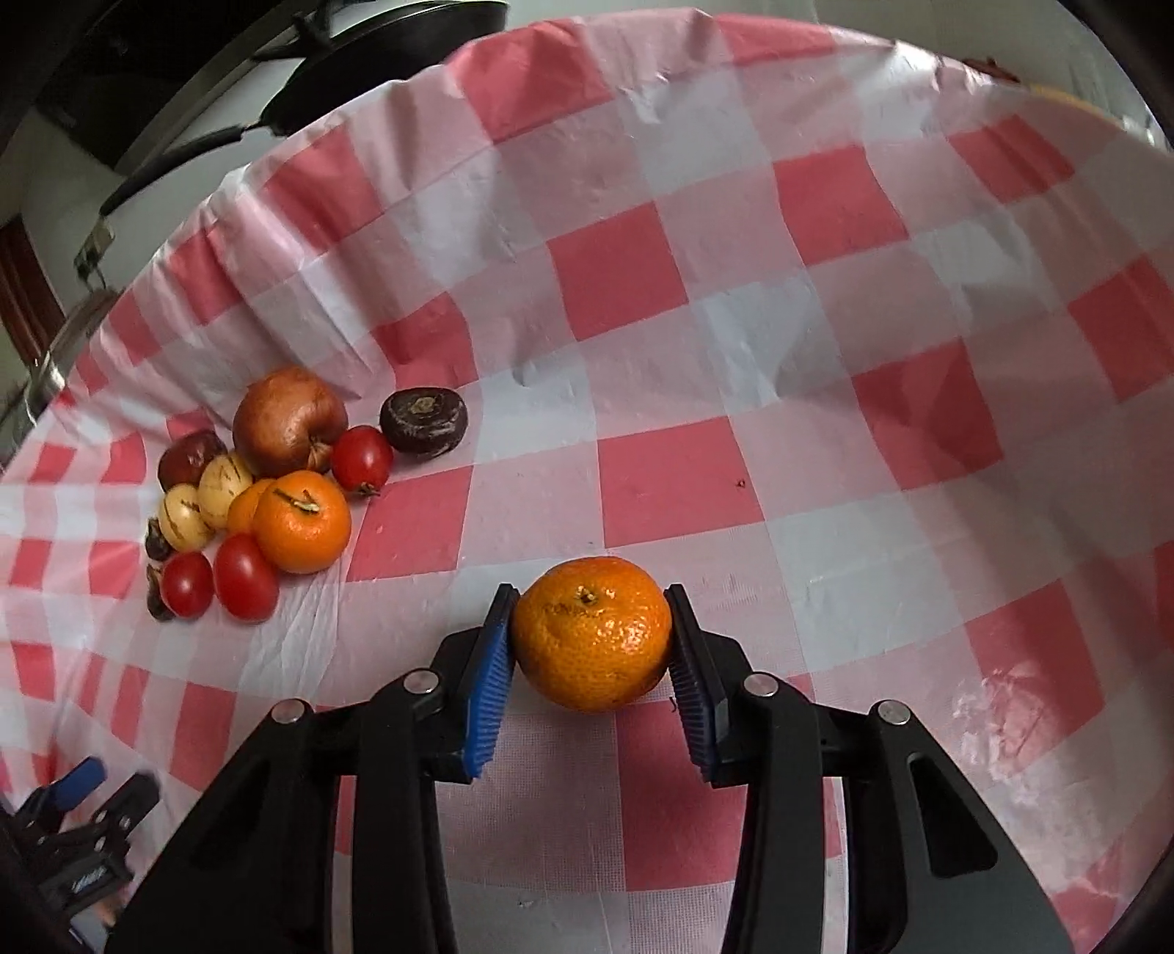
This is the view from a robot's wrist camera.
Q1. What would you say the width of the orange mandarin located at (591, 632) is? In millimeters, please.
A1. 37 millimeters.

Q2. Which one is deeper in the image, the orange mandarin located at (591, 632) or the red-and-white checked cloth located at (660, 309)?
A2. The red-and-white checked cloth.

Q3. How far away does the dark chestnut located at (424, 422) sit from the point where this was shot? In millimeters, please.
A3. 196 millimeters.

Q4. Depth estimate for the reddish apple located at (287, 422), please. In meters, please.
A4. 0.188 meters.

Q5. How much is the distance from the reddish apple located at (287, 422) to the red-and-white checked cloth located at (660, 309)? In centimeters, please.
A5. 18.8 centimeters.

